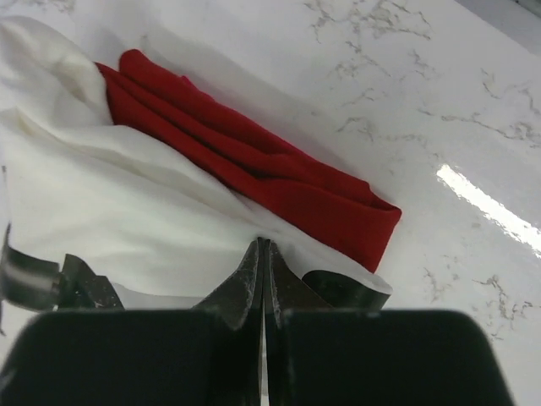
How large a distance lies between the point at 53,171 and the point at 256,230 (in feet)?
0.33

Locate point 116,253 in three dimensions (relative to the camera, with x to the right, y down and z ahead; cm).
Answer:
(-7.8, 2.5, 16.7)

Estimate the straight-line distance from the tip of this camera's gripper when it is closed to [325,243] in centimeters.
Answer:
2.8

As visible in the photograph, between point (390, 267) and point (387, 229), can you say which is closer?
point (387, 229)

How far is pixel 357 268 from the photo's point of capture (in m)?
0.14

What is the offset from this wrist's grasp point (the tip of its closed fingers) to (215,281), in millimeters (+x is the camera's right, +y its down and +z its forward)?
(-23, 16, 8)

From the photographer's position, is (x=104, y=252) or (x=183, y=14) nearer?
(x=104, y=252)

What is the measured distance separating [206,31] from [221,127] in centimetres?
7.4

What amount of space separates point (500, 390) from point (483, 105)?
163mm

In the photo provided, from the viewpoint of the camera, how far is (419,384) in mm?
29

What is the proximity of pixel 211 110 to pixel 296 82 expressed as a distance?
5.2 centimetres

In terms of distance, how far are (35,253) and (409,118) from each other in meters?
0.21

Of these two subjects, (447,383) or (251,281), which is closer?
(447,383)

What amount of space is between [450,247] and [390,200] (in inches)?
1.55

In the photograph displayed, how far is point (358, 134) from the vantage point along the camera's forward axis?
0.587ft

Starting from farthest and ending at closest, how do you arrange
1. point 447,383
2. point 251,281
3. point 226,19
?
1. point 226,19
2. point 251,281
3. point 447,383

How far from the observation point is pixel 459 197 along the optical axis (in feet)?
0.55

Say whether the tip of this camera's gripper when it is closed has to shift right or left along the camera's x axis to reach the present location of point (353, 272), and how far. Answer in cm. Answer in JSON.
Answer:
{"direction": "right", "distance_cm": 3.9}

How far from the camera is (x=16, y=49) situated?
15.8 centimetres

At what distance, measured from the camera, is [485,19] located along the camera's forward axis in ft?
0.49

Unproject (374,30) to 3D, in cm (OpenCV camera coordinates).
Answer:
(5.4, -8.8, 16.7)

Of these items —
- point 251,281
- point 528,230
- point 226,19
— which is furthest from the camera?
point 226,19

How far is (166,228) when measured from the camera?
0.15 m

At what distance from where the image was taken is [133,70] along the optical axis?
0.597 feet

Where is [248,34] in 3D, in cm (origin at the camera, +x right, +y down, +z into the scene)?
(-1.2, -9.9, 19.1)

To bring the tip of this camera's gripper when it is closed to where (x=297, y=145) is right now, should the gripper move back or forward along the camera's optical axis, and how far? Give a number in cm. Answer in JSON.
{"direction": "forward", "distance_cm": 4.3}

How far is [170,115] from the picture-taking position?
0.557 ft
